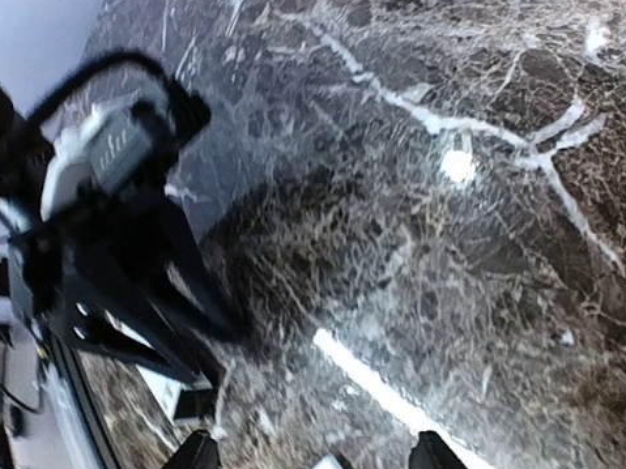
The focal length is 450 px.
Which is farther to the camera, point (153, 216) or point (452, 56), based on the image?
point (153, 216)

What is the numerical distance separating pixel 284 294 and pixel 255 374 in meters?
0.05

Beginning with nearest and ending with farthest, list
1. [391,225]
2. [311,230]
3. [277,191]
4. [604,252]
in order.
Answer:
[604,252] → [391,225] → [311,230] → [277,191]

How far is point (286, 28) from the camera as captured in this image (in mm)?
238

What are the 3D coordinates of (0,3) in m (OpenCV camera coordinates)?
(-0.488, -0.357, 0.515)

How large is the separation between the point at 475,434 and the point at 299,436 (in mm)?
86

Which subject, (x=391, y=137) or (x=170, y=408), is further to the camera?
(x=170, y=408)

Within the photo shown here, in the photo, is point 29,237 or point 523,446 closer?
point 523,446

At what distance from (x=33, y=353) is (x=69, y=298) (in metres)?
0.53

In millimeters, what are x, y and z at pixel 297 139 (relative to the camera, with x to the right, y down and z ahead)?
(-8, -47, 219)

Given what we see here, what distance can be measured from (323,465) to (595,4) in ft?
0.69

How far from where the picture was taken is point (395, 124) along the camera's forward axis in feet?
0.58

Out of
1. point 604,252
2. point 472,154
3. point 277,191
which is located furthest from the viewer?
point 277,191

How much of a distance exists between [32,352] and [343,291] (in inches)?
24.50

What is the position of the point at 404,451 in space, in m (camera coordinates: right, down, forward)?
(0.035, 0.082, 0.154)

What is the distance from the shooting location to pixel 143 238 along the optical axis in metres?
0.22

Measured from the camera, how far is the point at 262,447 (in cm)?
20.9

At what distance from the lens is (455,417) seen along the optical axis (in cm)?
14.3

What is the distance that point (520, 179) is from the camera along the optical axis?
0.454 ft

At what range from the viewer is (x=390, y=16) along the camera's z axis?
0.19 meters

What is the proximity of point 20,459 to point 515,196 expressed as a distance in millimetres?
942

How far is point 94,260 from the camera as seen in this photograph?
18.2 centimetres

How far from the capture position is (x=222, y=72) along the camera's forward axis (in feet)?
0.92
